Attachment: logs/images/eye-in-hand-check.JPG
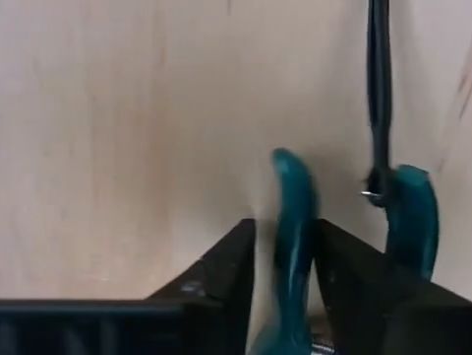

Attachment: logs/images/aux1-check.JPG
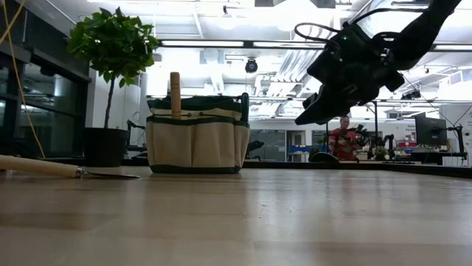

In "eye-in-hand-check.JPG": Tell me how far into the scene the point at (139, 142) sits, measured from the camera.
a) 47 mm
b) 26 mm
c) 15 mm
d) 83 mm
d
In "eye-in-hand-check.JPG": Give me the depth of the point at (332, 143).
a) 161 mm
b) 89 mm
b
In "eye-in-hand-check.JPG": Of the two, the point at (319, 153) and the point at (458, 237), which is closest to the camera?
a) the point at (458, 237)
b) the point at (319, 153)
b
